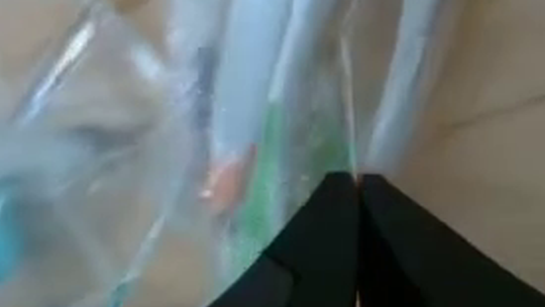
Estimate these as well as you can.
- camera to the surface at (x=191, y=208) distance pls
I need it in inches.
- 6.3 inches.
- quick check: the surface at (x=125, y=139) or the surface at (x=464, y=121) closer to cam?
- The surface at (x=464, y=121).
- Let me know the depth of the surface at (x=512, y=256). I need it in inches.
- 4.8 inches.
- What's the as-the-crow-flies distance from the surface at (x=512, y=256) to the surface at (x=298, y=260)? I need it in inches.
- 2.5 inches.
- Please tell me the depth of the surface at (x=335, y=183) as seen from the camera. I need it in inches.
- 4.0 inches.
